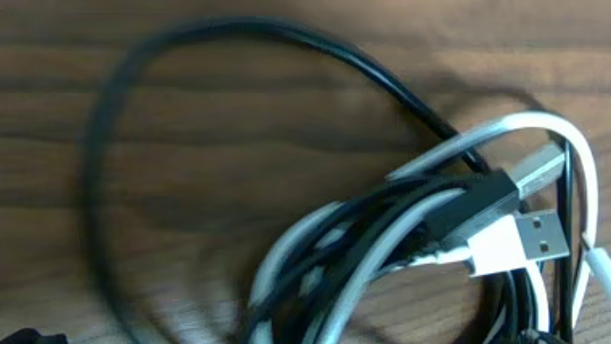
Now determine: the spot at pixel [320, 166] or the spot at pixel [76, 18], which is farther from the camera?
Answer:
the spot at pixel [320, 166]
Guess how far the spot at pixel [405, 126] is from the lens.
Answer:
15.0 centimetres
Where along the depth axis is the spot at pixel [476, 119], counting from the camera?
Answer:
15.9 centimetres
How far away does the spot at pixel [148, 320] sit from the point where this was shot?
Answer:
12.5 centimetres
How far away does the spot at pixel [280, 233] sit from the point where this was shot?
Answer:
13.7 centimetres
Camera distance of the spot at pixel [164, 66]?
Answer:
12.7 centimetres
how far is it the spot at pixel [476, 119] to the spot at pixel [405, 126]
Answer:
2.5 centimetres
